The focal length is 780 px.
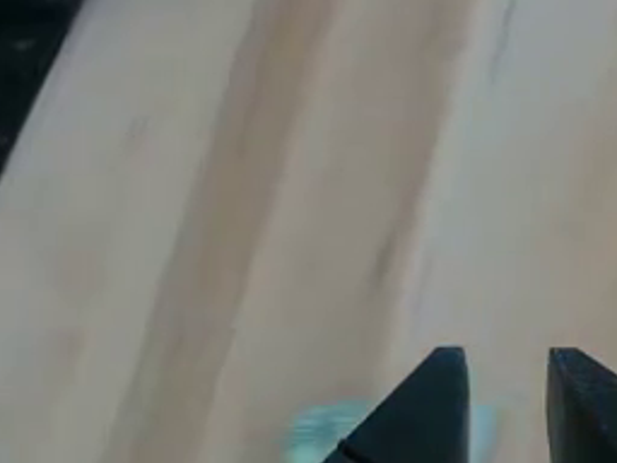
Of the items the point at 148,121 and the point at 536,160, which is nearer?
the point at 536,160

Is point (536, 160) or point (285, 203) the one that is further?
point (285, 203)

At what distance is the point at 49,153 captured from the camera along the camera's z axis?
0.269 meters

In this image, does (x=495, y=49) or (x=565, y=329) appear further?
(x=495, y=49)

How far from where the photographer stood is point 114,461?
0.214 m

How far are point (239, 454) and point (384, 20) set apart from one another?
13.6 cm

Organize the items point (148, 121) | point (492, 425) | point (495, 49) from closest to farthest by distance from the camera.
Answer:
1. point (492, 425)
2. point (495, 49)
3. point (148, 121)

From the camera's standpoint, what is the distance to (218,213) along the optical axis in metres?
0.237

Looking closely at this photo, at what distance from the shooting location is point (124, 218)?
247mm

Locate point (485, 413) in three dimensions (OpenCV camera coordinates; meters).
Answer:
(0.043, 0.044, 0.185)

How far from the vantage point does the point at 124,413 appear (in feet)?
0.718

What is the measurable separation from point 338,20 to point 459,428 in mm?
194

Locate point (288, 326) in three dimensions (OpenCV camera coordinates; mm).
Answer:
(-5, 25, 213)

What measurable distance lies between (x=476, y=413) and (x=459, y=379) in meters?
0.100

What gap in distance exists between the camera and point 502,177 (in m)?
0.210

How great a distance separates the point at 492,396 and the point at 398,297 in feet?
0.120

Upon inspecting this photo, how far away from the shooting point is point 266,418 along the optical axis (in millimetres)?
204

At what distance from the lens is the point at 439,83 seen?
0.758 ft

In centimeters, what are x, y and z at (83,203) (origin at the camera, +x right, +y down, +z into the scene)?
(-6.7, -0.8, 25.5)

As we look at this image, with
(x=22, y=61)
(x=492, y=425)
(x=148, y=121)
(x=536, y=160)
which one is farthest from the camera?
(x=22, y=61)

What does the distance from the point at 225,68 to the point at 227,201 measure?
48 mm

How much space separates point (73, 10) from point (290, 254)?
0.427 ft

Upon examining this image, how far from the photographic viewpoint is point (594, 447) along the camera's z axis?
3.10 inches
